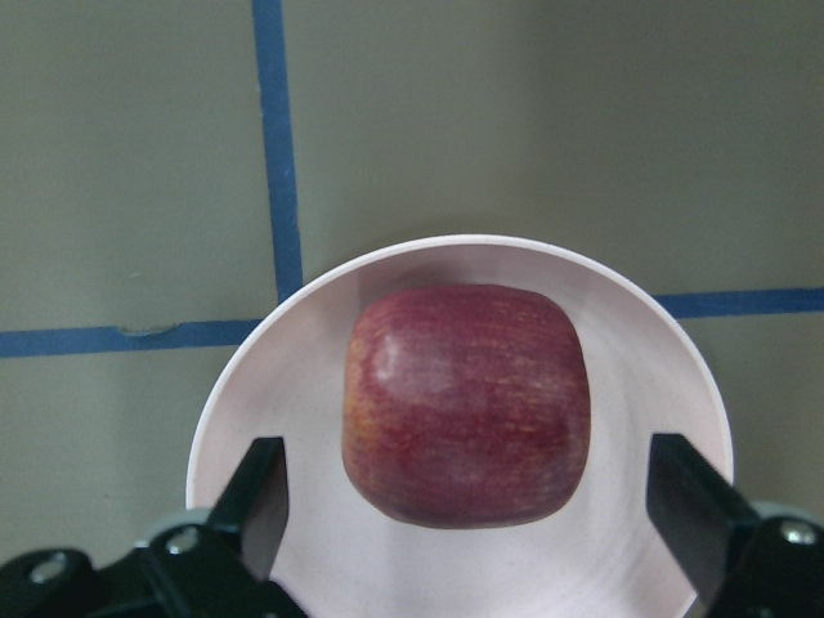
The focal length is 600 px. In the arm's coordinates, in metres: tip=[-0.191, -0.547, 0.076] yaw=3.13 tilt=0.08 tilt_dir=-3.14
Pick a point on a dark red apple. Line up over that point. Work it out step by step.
Dark red apple: pixel (468, 402)
Where the gripper would land: (465, 452)
Gap right in the image ≈ 0.000 m
Gap up in the image ≈ 0.015 m
Image right, in the arm's axes = (cos(yaw), sin(yaw)) = (cos(3.13), sin(3.13)) = (-1.000, 0.012)
Image up, in the arm's axes = (-sin(yaw), cos(yaw)) = (-0.012, -1.000)
Move = gap right × image right + gap up × image up = 0.000 × (-1.000, 0.012) + 0.015 × (-0.012, -1.000) = (0.000, -0.015) m
Target = tip + move = (-0.191, -0.547) + (0.000, -0.015) = (-0.191, -0.562) m
Length of the move = √(0.000² + (-0.015)²) = 0.015 m
Lined up before the move (within 0.02 m)? 0.015 < 0.02, so yes
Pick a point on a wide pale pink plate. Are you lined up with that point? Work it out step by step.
Wide pale pink plate: pixel (594, 560)
Where the gripper would land: (465, 452)
Gap right in the image ≈ 0.062 m
Gap up in the image ≈ -0.084 m
Image right, in the arm's axes = (cos(yaw), sin(yaw)) = (cos(3.13), sin(3.13)) = (-1.000, 0.012)
Image up, in the arm's axes = (-sin(yaw), cos(yaw)) = (-0.012, -1.000)
Move = gap right × image right + gap up × image up = 0.062 × (-1.000, 0.012) + (-0.084) × (-0.012, -1.000) = (-0.061, 0.085) m
Target = tip + move = (-0.191, -0.547) + (-0.061, 0.085) = (-0.252, -0.462) m
Length of the move = √((-0.061)² + 0.085²) = 0.105 m
Lined up (within 0.02 m)? 0.105 ≥ 0.02, so no
